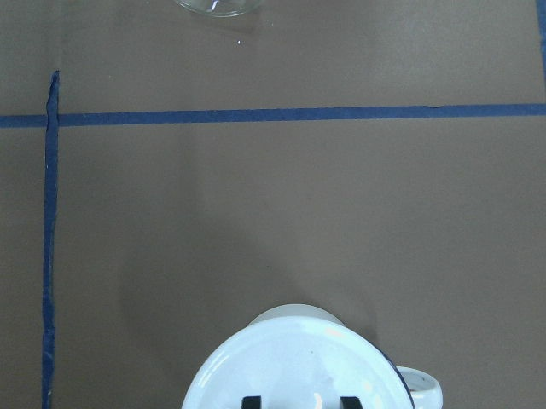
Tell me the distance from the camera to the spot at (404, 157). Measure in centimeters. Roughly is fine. 31
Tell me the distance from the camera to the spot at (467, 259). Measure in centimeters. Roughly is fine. 31
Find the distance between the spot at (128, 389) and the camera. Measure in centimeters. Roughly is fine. 30
